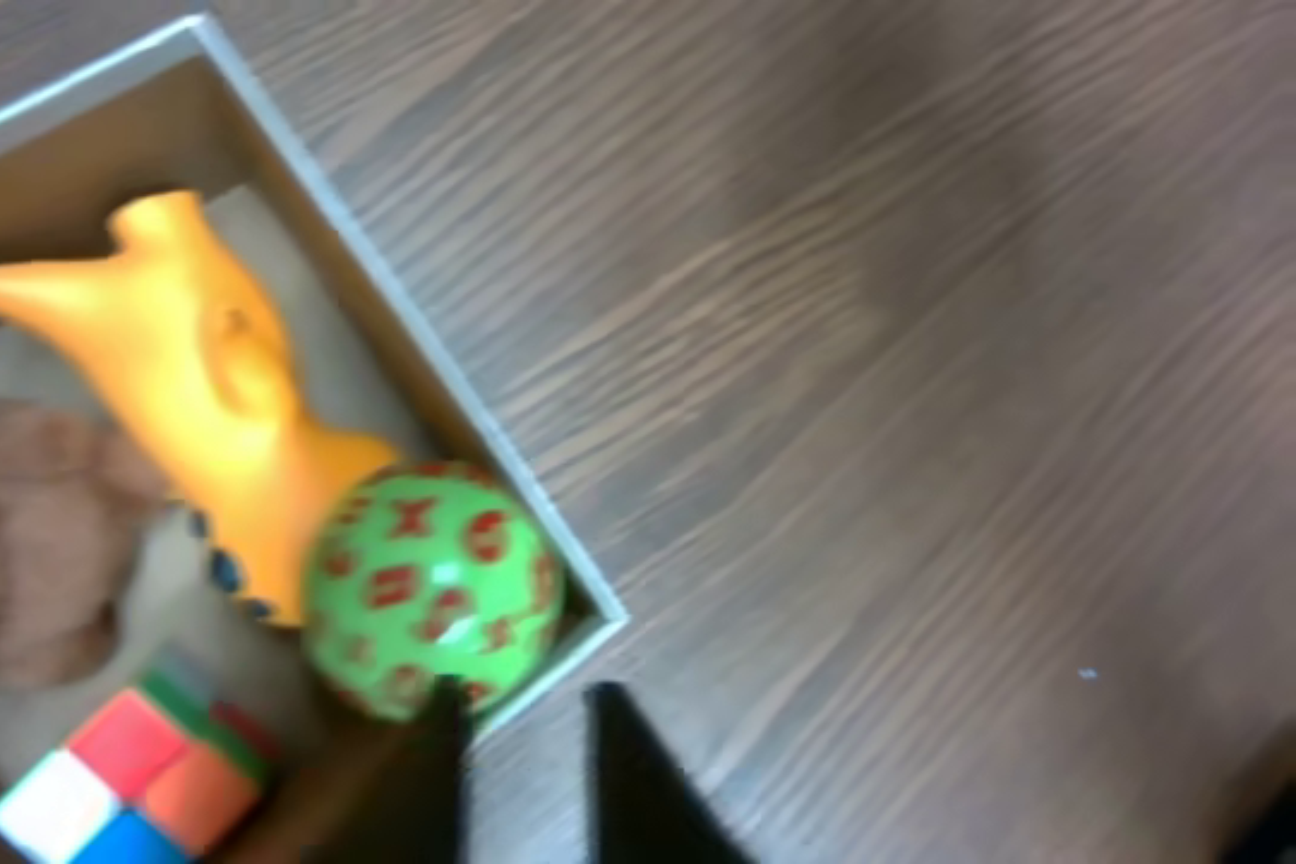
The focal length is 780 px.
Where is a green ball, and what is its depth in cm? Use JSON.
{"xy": [430, 574], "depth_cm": 18.7}
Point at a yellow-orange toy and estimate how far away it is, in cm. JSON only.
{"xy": [154, 313], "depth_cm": 21.3}
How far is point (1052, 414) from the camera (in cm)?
35.6
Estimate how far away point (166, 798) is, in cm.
21.8
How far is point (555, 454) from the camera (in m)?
0.304
